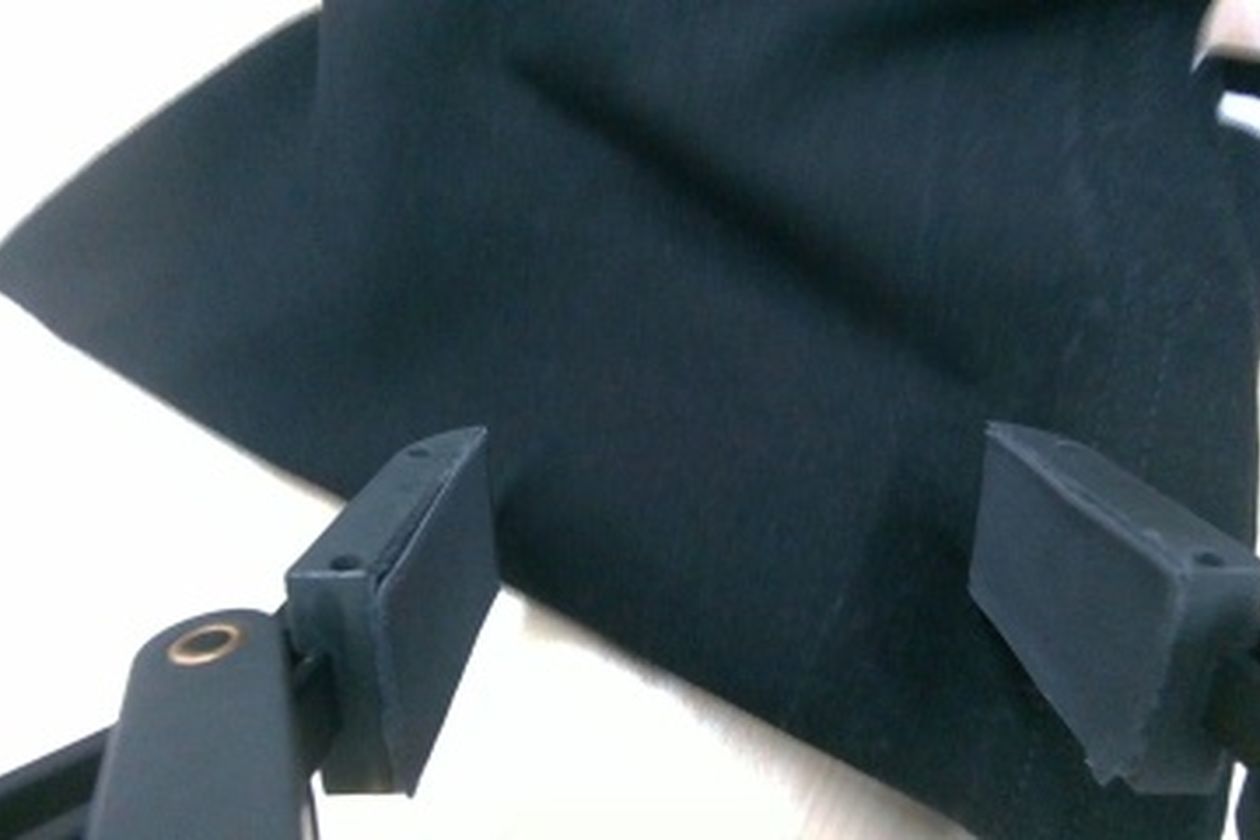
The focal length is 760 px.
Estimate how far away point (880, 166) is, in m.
0.15
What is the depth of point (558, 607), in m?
0.12
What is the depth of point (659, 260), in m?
0.15
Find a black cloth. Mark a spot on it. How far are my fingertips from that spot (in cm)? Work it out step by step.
Where the fingertips would meet: at (737, 470), depth ≈ 11.4 cm
Black cloth: at (729, 243), depth ≈ 15.5 cm
Ahead = object depth − fingertip depth = 15.5 − 11.4 = 4.1 cm
Right of the fingertips ≈ 0.2 cm
Down from the fingertips ≈ -4.4 cm
Total distance = √(ahead² + right² + down²) = √(4.1² + 0.2² + (-4.4)²) = 6.0 cm
